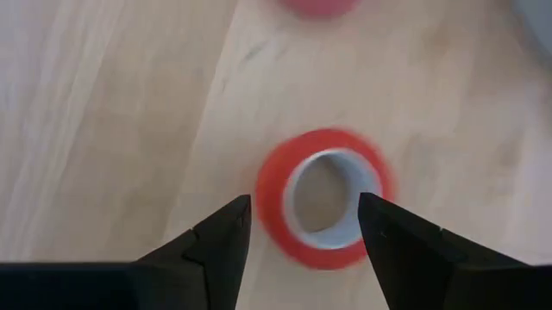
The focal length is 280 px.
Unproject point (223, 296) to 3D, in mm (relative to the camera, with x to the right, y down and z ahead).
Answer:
(-14, 37, 72)

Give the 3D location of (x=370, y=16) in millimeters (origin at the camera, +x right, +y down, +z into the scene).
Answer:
(52, -79, 156)

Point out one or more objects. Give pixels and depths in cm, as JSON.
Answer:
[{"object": "red tape roll", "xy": [323, 198], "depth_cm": 14.6}]

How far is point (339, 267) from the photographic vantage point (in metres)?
0.121

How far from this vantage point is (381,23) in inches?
6.18

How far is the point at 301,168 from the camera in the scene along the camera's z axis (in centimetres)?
11.9

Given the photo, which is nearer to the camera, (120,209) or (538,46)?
(120,209)

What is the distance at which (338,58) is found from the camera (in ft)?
0.493

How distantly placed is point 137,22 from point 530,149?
0.794 ft

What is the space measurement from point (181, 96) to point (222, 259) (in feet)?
0.290

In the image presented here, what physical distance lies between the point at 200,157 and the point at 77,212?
58 mm

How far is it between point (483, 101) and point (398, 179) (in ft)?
0.256

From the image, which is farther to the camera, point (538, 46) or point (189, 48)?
point (538, 46)

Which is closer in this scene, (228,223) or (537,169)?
(228,223)

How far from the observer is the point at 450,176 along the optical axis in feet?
0.539

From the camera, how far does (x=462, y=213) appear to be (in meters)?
0.165

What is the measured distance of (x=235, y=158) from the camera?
0.447 feet

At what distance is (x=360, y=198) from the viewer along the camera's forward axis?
103mm
